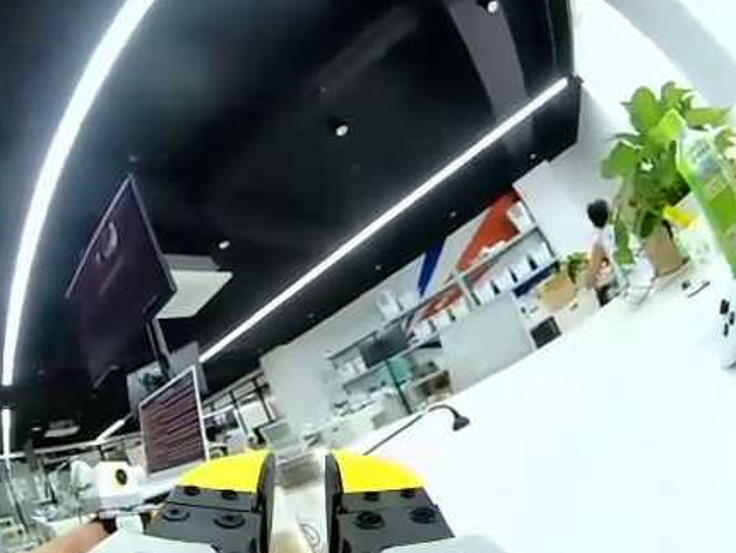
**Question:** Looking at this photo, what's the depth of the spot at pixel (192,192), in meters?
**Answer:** Roughly 2.656 m from the viewpoint.

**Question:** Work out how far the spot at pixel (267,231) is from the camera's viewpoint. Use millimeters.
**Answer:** Depth: 3635 mm.

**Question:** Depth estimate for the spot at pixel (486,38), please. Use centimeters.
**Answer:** Estimated at 251.9 cm.

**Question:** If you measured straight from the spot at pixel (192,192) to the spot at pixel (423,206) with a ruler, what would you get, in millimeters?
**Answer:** roughly 2993 mm

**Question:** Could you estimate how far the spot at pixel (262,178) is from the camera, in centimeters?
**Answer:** The camera is 294.5 cm from the spot at pixel (262,178).

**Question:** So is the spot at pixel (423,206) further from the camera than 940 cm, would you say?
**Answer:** no

